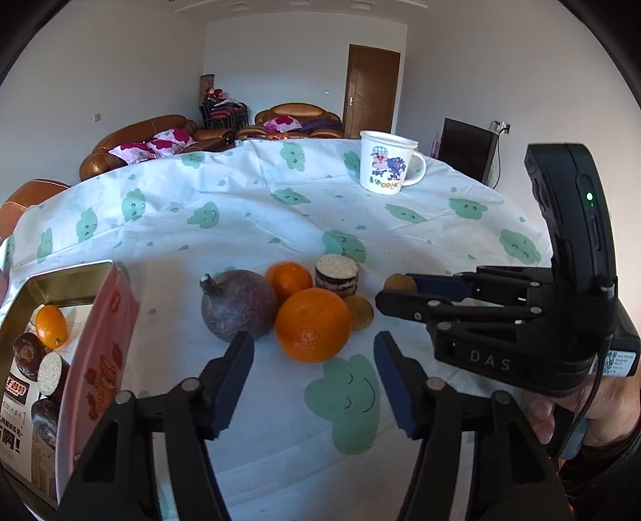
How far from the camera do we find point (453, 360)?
0.091 metres

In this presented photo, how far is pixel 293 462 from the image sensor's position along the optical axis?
0.100 metres

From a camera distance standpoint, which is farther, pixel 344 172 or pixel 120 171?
pixel 344 172

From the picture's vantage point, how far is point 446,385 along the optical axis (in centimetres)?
7.0

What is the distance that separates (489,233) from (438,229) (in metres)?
0.086

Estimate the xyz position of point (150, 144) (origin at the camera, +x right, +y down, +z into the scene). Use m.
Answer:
(-1.704, -1.347, 1.864)

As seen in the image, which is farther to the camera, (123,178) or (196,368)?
(123,178)

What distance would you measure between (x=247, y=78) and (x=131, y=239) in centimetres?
449.2

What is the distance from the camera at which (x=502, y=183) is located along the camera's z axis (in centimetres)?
114.4

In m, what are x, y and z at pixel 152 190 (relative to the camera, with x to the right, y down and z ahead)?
(-0.248, -0.129, 0.303)

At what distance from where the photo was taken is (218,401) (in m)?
0.068

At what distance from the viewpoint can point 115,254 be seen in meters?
0.217

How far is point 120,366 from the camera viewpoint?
0.401ft

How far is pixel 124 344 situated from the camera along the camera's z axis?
0.134 metres

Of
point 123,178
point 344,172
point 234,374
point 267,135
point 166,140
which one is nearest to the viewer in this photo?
point 234,374

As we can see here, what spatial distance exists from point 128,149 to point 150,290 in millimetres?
2456

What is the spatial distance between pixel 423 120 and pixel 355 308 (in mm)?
3392

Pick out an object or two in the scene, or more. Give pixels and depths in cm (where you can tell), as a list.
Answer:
- large orange [313, 325]: 13.2 cm
- purple passion fruit [238, 305]: 13.9 cm
- round cake [337, 275]: 17.5 cm
- cartoon mug [385, 168]: 35.2 cm
- open pink tin [100, 321]
